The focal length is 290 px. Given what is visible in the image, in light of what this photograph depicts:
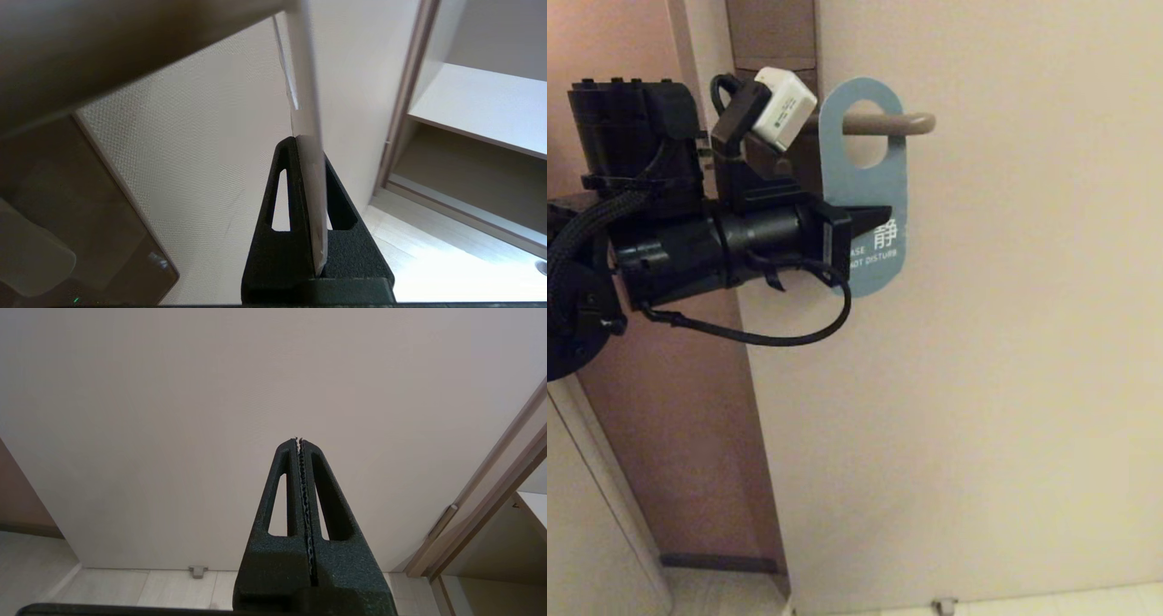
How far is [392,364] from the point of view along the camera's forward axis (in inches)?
18.53

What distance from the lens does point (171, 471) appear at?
2.152 feet

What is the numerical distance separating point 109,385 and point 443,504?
75.6 centimetres

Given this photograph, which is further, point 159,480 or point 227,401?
point 159,480

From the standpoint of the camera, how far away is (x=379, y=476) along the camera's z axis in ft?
2.082

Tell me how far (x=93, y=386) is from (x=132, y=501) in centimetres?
31.6

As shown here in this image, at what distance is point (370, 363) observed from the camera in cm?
47.1

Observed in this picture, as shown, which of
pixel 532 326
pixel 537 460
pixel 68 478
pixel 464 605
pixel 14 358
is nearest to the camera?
pixel 532 326

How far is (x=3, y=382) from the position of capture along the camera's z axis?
0.522 m

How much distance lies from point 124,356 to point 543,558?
1.106 meters

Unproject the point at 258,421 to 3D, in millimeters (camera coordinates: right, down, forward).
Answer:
(-28, -77, 556)

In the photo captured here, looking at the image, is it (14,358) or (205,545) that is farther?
(205,545)

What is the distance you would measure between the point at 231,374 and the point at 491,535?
0.731 meters

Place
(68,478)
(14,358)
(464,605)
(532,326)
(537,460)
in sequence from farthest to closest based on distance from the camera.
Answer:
(464,605)
(68,478)
(537,460)
(14,358)
(532,326)

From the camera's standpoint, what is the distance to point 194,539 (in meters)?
0.798

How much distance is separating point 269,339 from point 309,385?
0.333ft

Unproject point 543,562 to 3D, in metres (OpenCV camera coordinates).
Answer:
(0.735, 0.274, 0.787)

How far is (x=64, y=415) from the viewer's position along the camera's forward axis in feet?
1.861

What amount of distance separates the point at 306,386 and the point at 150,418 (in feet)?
1.003

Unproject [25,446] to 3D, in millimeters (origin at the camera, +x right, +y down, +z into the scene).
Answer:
(-547, -34, 626)

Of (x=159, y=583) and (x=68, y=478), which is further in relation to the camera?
(x=159, y=583)

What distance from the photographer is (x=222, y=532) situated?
781 millimetres

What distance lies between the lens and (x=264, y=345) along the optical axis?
460mm
